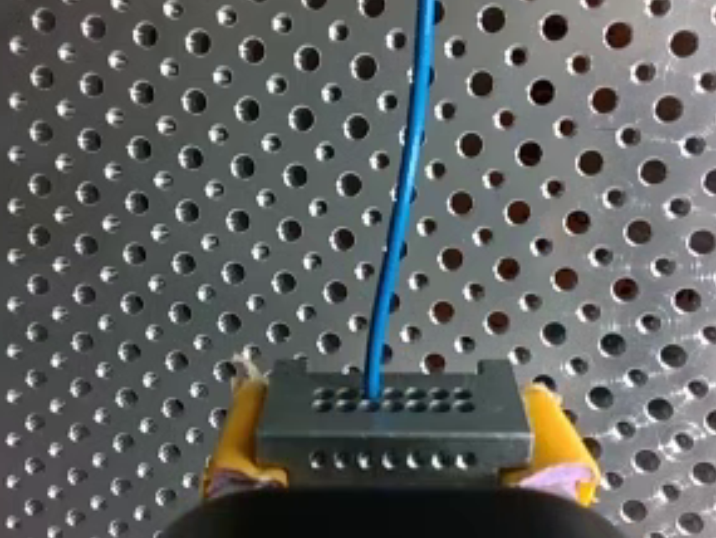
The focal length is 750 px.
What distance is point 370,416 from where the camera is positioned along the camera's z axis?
11.0 centimetres

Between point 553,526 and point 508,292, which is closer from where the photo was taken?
point 553,526

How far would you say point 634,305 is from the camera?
0.26 metres

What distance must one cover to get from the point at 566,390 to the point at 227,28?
0.17 meters

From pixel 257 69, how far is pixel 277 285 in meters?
0.08

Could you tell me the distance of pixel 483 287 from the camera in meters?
0.27

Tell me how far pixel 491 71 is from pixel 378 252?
73mm

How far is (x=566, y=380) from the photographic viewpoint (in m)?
0.27

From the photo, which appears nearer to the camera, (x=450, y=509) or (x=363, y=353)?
(x=450, y=509)

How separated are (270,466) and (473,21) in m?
0.19

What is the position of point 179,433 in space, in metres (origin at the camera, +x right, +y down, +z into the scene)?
(-0.072, 0.067, 0.307)

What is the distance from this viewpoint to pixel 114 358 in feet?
1.00

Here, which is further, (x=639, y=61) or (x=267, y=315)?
(x=267, y=315)

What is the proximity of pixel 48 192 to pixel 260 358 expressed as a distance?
0.342 feet

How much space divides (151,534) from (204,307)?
105 millimetres

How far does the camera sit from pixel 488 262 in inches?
10.44

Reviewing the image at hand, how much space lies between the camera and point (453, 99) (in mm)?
257

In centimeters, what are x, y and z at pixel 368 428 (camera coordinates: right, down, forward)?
(0.1, 2.3, 10.8)

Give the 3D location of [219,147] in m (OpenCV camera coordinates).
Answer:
(-0.050, -0.044, 0.278)

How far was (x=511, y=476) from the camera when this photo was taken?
10.9cm

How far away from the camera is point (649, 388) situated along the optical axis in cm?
26.2

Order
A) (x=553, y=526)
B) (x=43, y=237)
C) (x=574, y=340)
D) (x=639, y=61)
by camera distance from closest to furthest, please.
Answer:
(x=553, y=526) < (x=639, y=61) < (x=574, y=340) < (x=43, y=237)

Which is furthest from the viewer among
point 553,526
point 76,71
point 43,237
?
point 43,237
